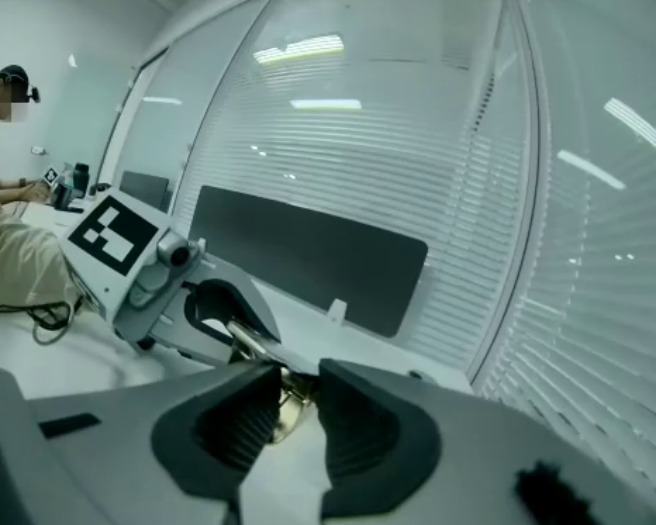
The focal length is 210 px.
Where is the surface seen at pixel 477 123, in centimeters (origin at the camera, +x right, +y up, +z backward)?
(44.2, 38.7, -48.3)

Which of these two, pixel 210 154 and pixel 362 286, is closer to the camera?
pixel 362 286

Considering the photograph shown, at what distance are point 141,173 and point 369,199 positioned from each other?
1336mm

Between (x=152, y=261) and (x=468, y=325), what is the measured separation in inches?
26.35

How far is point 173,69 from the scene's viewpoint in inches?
39.34

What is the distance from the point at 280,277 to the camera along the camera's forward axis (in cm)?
61.3

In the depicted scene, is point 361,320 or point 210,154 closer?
point 361,320

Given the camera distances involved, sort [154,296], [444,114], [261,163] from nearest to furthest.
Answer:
[154,296] → [444,114] → [261,163]

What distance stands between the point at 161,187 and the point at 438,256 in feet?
4.00

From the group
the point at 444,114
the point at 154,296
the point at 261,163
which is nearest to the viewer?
the point at 154,296

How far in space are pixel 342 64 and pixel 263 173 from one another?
0.50 meters

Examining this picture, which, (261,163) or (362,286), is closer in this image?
(362,286)

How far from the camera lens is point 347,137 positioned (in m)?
0.59

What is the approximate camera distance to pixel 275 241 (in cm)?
62.0

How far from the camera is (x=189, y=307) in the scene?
0.16 m

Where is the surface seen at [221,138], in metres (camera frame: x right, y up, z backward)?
(-0.446, 0.534, -0.755)

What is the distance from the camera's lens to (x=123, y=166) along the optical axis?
46.09 inches

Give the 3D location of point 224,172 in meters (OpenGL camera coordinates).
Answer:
(-0.409, 0.362, -0.743)

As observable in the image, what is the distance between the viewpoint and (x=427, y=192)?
21.09 inches

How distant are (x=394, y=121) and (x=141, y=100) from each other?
2.21 metres

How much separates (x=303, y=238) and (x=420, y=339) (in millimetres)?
425

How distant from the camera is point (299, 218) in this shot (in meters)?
0.60

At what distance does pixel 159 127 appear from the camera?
0.98m
